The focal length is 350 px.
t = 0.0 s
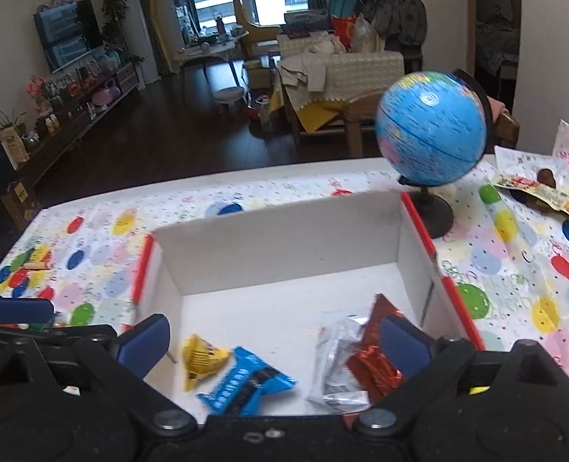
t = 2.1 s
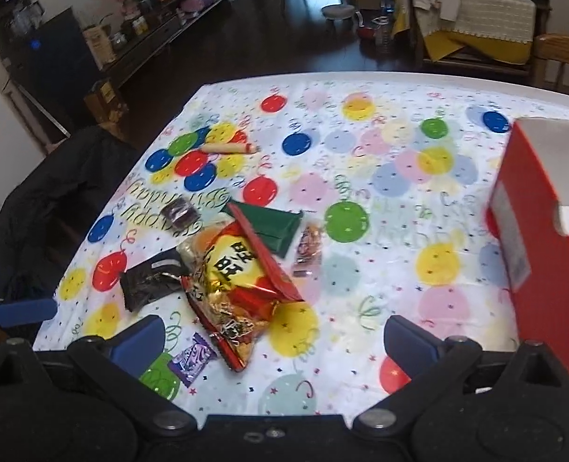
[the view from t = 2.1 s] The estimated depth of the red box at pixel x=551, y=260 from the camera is nineteen centimetres.
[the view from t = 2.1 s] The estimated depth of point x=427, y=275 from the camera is twenty-nine centimetres.
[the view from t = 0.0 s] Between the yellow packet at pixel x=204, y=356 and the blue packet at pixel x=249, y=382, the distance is six centimetres.
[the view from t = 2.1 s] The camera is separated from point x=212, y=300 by twenty-five centimetres.
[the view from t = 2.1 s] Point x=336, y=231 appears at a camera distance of thirty-three centimetres.
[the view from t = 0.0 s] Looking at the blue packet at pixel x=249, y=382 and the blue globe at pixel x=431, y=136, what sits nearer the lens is the blue packet.
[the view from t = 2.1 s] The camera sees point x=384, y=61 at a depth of two hundred two centimetres.
